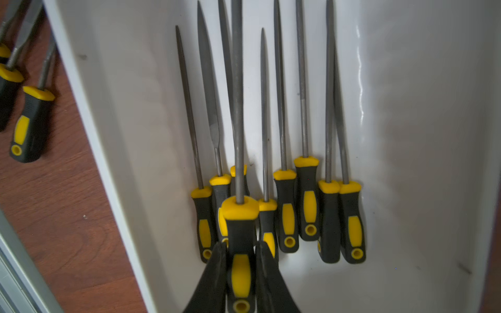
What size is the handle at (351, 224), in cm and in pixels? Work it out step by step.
Real span ≈ 5.8 cm
Endpoints: (349, 183), (354, 263)
Span in the image = √((354 - 349)² + (263 - 183)²) = 80 px
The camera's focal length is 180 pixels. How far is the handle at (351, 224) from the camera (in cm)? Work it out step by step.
Distance from the camera = focal length · real span / span in the image = 180 · 5.8 / 80 = 13.1 cm
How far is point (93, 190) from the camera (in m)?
0.163
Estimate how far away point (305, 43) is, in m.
0.117
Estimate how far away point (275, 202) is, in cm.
13.8
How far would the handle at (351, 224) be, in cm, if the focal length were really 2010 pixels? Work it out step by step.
Distance from the camera = focal length · real span / span in the image = 2010 · 5.8 / 80 = 145.7 cm
